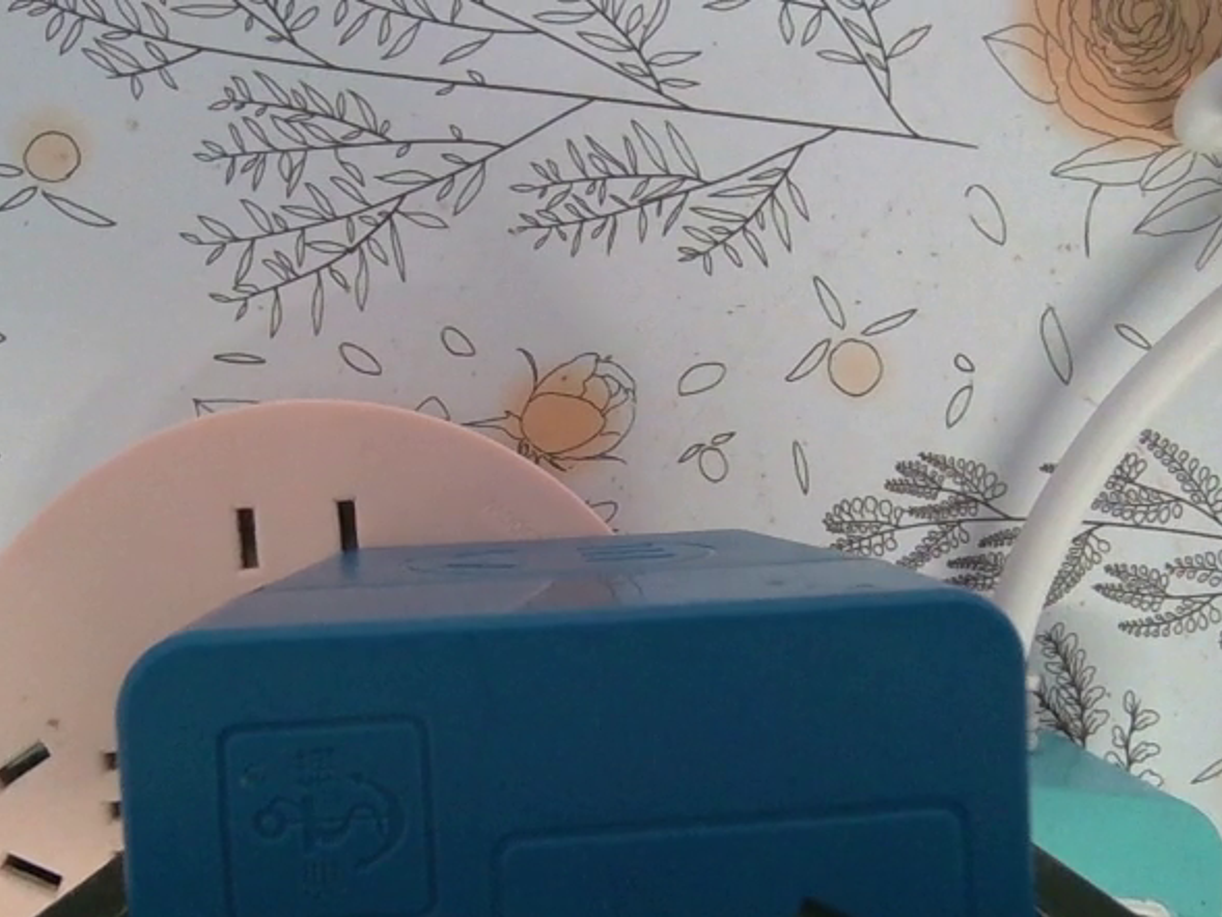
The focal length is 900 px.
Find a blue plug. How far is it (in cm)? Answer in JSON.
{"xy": [573, 706], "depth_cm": 5.7}
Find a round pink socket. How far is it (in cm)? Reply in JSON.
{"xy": [75, 623], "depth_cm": 11.3}
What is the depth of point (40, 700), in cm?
11.2
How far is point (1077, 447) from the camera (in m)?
0.141
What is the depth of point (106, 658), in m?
0.113
